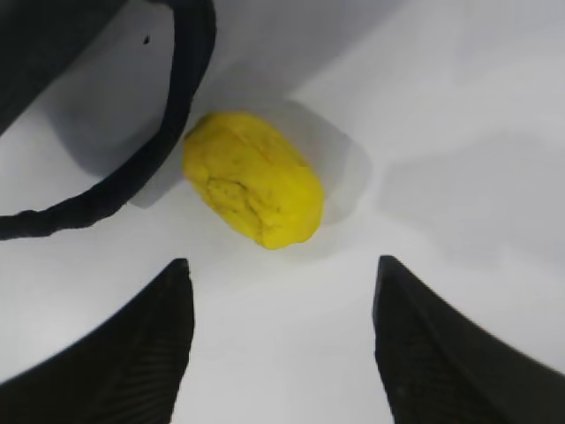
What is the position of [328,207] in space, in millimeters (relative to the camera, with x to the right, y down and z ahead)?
(24, 6, 237)

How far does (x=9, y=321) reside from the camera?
0.254 m

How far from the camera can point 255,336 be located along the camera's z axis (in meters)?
0.238

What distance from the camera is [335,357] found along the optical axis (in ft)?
0.769

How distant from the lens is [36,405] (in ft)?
0.192

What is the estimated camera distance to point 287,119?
0.242 m

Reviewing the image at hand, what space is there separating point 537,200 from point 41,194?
0.275 metres

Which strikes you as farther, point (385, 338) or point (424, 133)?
point (424, 133)

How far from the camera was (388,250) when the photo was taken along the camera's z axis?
234mm

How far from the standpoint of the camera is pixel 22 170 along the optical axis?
0.257 meters

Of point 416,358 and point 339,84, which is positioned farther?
point 339,84

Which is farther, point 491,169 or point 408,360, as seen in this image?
point 491,169

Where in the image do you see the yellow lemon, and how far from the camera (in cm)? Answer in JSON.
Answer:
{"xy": [253, 179], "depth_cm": 20.0}

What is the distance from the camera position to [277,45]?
0.245 m

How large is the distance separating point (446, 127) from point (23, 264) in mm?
252

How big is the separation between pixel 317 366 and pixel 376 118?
0.452ft

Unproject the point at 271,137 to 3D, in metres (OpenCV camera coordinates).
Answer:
(-0.006, -0.029, 0.211)

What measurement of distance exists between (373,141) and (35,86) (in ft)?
0.541
